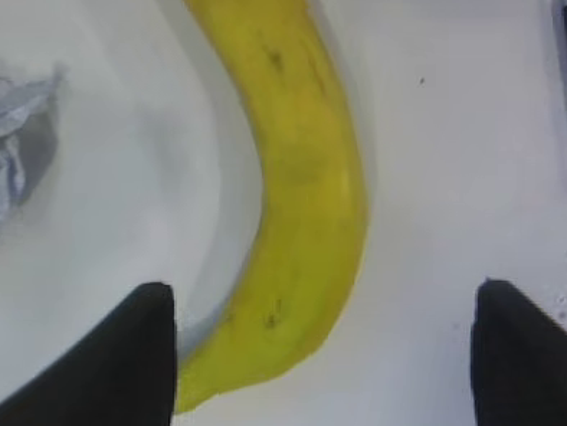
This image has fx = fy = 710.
<question>Distance of the point at 59,130 relative to the banana near 282,100? Give it in centimeters. Format: JSON</question>
<answer>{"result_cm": 8.7}</answer>
<question>How far into the scene is the point at 153,243, counting from the camera? Give it in centimeters. Format: JSON</question>
<answer>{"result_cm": 25.3}</answer>
<question>Which one is more in the foreground, the banana near 282,100 or the point at 559,193? Format: JSON</question>
<answer>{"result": "banana near 282,100"}</answer>
<question>what is distance of the point at 55,98 to the camera
Give it in centimeters. Format: JSON</question>
<answer>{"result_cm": 24.6}</answer>
<question>What is the distance between the camera and the point at 59,130? Give it in centimeters. Format: JSON</question>
<answer>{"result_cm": 24.7}</answer>
<question>Work out how far the point at 550,94 is from the camera's viewpoint. Give it in centimeters. Format: JSON</question>
<answer>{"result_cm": 24.8}</answer>
<question>What's the distance to the point at 189,215 from the camera position? Give it in centimeters. Format: JSON</question>
<answer>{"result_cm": 25.2}</answer>
